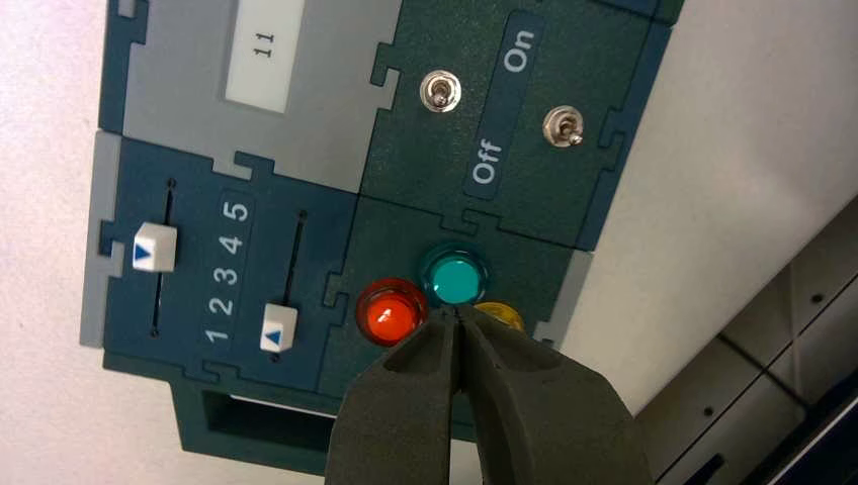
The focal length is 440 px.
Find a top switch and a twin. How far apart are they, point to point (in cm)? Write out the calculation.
Top switch: at (442, 93), depth ≈ 18.3 cm
Twin: at (565, 125), depth ≈ 18.7 cm
Offset across the image ≈ 5.4 cm
Depth offset = 18.7 - 18.3 = 0.4 cm
Distance = √(offset across the image² + depth offset²) = √(5.4² + 0.4²) = 5.4 cm
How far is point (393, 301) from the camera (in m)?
0.195
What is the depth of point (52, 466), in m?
0.319
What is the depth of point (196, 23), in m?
0.173
